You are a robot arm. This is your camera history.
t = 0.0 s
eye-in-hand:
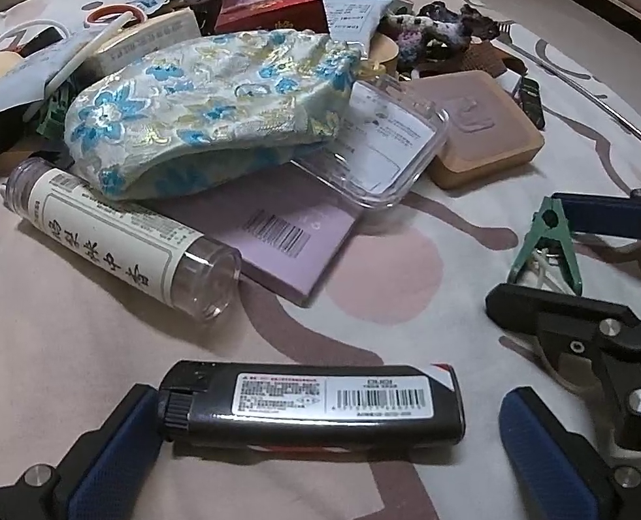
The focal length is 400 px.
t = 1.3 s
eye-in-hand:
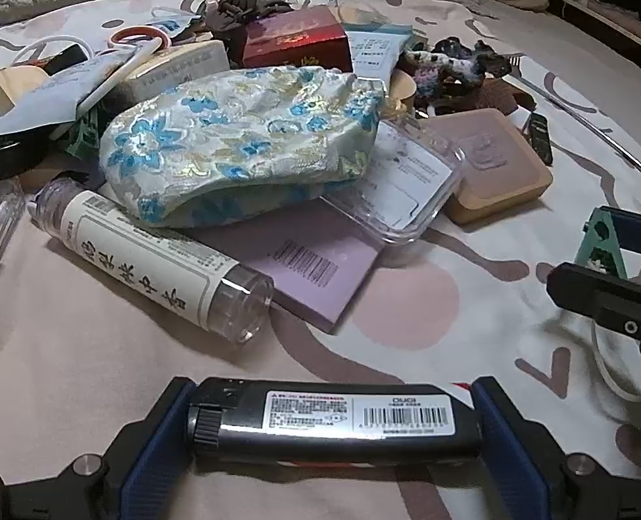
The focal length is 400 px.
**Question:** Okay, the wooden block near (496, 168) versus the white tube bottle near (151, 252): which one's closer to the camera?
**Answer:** The white tube bottle

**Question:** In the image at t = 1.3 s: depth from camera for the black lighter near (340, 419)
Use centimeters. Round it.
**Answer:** 10 cm

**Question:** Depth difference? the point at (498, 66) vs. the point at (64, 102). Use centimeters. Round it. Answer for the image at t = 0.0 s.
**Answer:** 7 cm

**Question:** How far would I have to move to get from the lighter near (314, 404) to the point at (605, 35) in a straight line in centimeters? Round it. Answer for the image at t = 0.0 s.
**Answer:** 103 cm

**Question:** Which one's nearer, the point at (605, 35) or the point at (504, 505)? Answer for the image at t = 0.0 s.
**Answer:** The point at (504, 505)

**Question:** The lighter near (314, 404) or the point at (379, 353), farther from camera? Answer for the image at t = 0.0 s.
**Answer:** The point at (379, 353)

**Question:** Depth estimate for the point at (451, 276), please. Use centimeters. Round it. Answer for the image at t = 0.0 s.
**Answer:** 14 cm

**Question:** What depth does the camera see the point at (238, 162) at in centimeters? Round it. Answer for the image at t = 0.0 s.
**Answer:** 13 cm

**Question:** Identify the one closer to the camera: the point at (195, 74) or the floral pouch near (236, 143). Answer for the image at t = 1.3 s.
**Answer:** The floral pouch near (236, 143)

